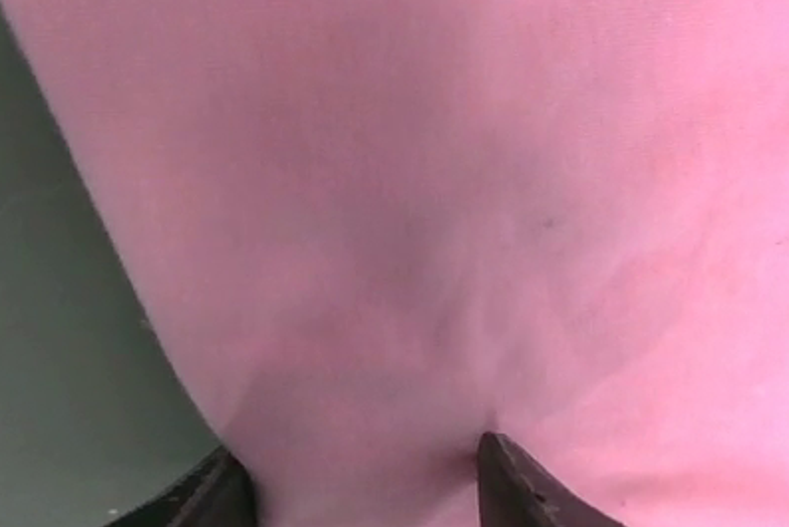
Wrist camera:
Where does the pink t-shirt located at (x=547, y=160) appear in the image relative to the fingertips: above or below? above
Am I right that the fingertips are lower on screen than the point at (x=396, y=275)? yes
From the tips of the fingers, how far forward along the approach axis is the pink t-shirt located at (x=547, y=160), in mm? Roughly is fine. 23
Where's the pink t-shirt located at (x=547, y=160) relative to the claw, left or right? right
